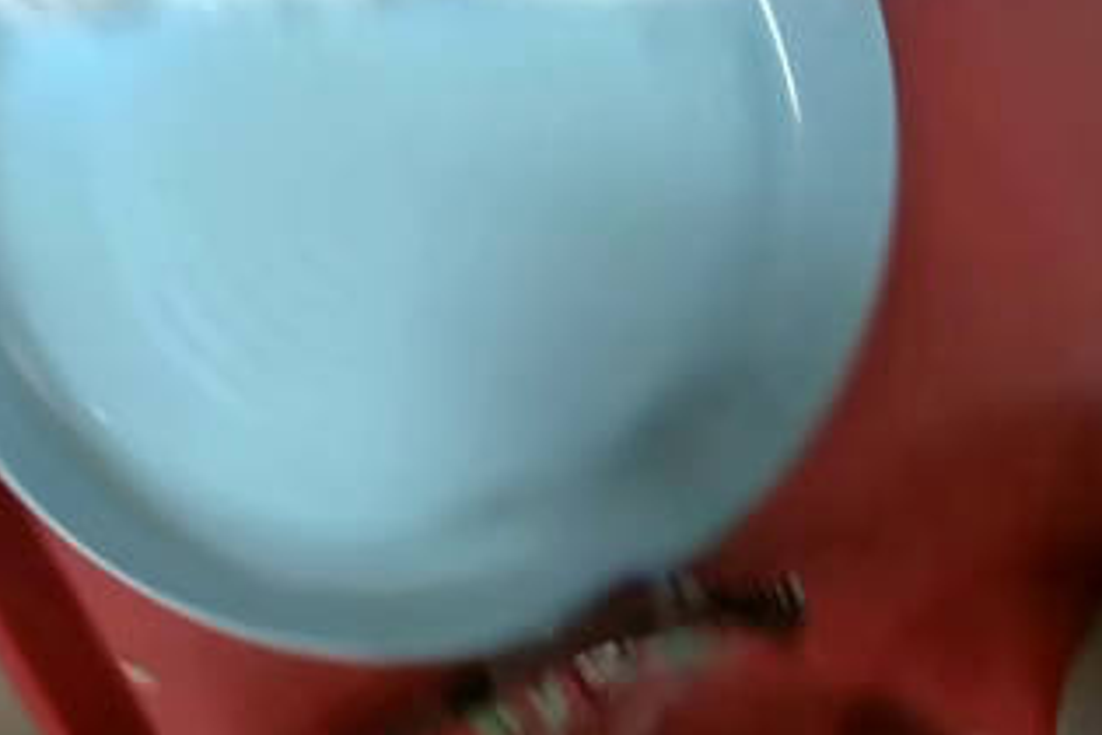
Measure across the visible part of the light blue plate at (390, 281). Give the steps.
Real span ~ 12.9 cm
Edges: (383, 1), (383, 659)
Apparent span = 659 - 1 = 658 px
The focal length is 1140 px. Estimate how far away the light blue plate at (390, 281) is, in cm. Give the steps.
Depth = focal length * real span / apparent span = 1140 * 12.9 / 658 = 22.3 cm
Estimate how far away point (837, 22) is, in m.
0.207
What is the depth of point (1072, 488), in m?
0.243
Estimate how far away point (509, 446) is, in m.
0.234
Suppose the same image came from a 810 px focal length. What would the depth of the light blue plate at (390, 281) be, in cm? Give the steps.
Depth = focal length * real span / apparent span = 810 * 12.9 / 658 = 15.9 cm
